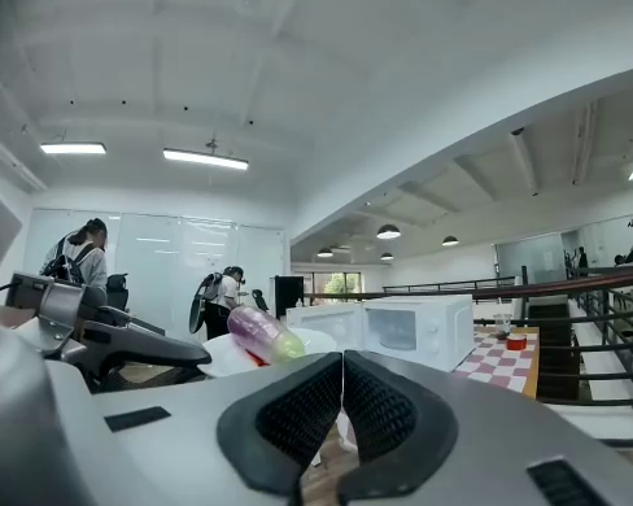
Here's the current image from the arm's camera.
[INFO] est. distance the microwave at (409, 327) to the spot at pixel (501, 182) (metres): 5.55
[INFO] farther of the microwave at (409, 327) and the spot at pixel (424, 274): spot at pixel (424, 274)
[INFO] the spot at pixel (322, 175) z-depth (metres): 3.23
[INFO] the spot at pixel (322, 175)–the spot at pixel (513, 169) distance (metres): 4.42
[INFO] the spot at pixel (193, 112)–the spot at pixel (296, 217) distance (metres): 2.68
